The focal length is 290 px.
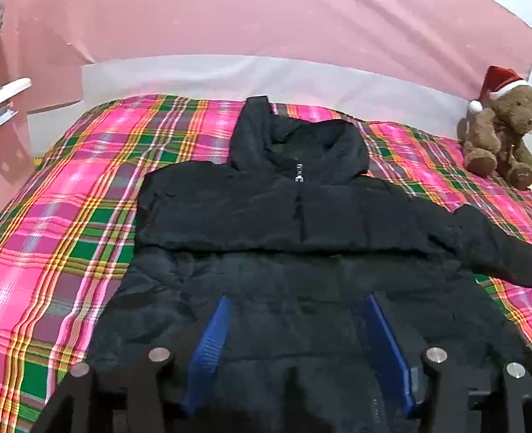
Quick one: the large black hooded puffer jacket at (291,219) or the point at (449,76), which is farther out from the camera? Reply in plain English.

The more distant is the point at (449,76).

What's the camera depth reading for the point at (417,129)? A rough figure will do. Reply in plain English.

The depth is 90cm.

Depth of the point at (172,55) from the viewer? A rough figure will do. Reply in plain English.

75cm or so.

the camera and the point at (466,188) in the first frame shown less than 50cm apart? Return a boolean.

False

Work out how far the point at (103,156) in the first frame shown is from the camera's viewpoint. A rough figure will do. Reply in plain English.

About 52cm from the camera.

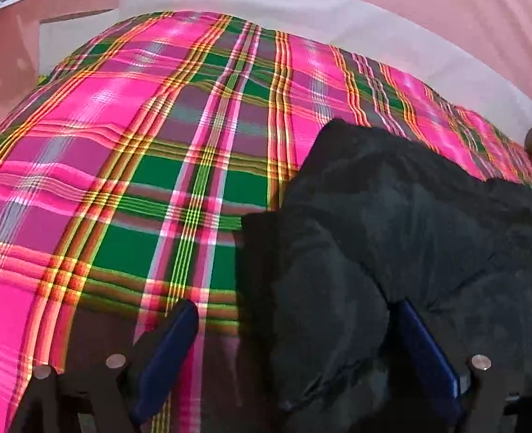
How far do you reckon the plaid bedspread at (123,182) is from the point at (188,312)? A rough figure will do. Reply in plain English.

Close to 13cm.

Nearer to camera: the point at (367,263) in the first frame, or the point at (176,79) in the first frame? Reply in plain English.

Going with the point at (367,263) in the first frame.

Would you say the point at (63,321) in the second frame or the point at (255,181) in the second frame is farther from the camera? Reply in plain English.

The point at (255,181) in the second frame is further.

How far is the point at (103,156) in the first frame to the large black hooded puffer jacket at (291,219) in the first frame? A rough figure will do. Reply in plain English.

The distance is about 43cm.

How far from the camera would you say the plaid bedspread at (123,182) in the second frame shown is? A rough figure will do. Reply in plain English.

Estimated at 20cm.

